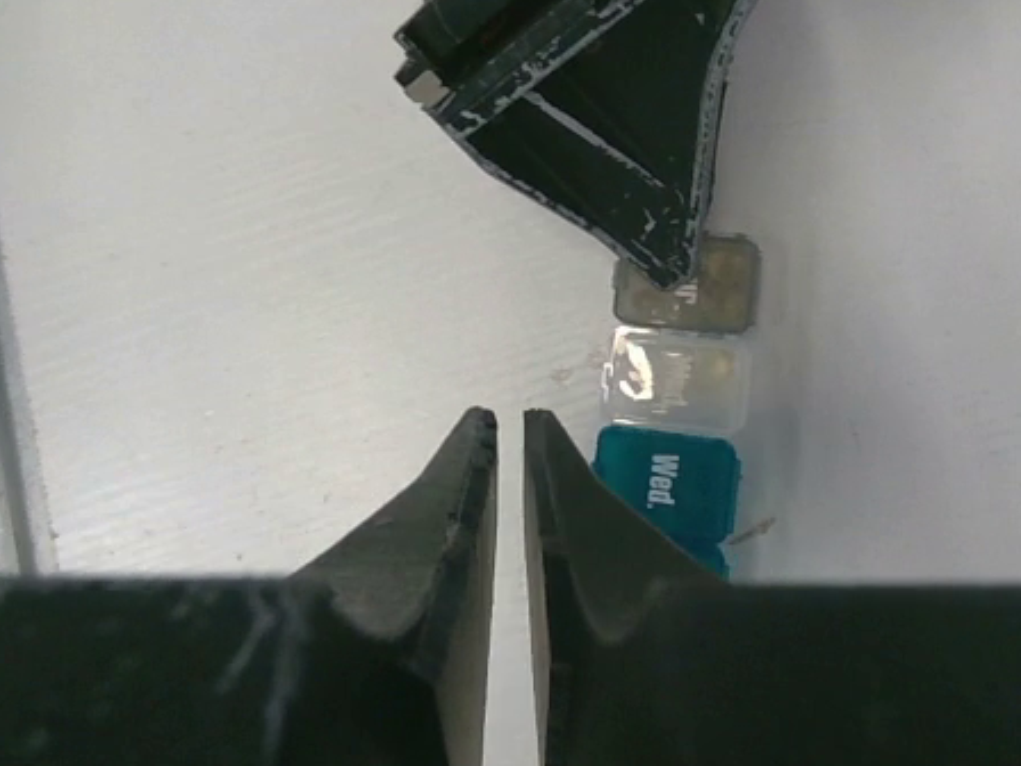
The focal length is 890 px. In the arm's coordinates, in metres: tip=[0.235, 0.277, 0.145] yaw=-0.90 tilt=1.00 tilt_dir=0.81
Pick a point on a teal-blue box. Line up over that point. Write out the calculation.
Teal-blue box: pixel (675, 477)
Going straight down, the gripper lands at: (599, 424)
Offset right in the picture ≈ 0.024 m
Offset up in the picture ≈ -0.014 m
Picture right, in the arm's axes = (cos(yaw), sin(yaw)) = (cos(-0.90), sin(-0.90)) = (0.622, -0.783)
Picture up, in the arm's axes = (-sin(yaw), cos(yaw)) = (0.783, 0.622)
Move = offset right × picture right + offset up × picture up = 0.024 × (0.622, -0.783) + (-0.014) × (0.783, 0.622) = (0.004, -0.028) m
New position = tip + move = (0.235, 0.277) + (0.004, -0.028) = (0.239, 0.249) m
Length of the move = √(0.004² + (-0.028)²) = 0.028 m
Lined up to begin with (within 0.02 m)? 0.028 ≥ 0.02, so no
